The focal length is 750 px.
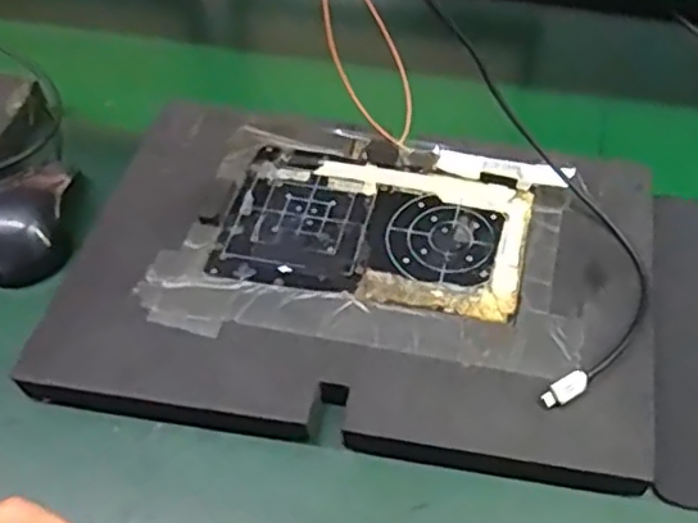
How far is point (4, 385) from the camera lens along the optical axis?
50.1cm

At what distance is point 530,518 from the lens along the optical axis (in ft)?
1.396

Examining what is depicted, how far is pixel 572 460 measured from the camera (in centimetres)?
42.4

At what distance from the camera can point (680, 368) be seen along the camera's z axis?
1.654 feet

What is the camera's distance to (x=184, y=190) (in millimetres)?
553

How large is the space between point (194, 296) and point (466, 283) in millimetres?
179

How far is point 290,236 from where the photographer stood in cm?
53.4

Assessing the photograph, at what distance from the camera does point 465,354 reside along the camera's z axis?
46.3 centimetres

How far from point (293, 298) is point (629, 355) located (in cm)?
22.1

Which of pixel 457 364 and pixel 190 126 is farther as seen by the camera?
pixel 190 126

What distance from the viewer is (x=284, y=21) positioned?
887mm

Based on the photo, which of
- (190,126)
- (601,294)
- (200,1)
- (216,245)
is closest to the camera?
(601,294)

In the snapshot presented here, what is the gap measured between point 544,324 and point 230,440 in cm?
20.9

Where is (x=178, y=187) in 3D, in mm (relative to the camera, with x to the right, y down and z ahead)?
(-119, -52, 555)

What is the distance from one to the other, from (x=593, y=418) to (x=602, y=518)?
0.058 meters

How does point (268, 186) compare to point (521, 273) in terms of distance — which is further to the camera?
point (268, 186)

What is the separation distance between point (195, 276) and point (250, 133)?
139 mm

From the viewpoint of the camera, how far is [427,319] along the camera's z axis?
0.482 meters

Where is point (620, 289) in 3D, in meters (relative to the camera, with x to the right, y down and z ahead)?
(0.182, 0.019, 0.483)

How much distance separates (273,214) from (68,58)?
0.321m

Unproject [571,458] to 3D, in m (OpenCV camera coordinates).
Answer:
(0.131, 0.116, 0.424)

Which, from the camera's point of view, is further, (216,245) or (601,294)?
(216,245)

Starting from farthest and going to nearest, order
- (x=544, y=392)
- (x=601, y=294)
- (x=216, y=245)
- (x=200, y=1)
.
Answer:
1. (x=200, y=1)
2. (x=216, y=245)
3. (x=601, y=294)
4. (x=544, y=392)
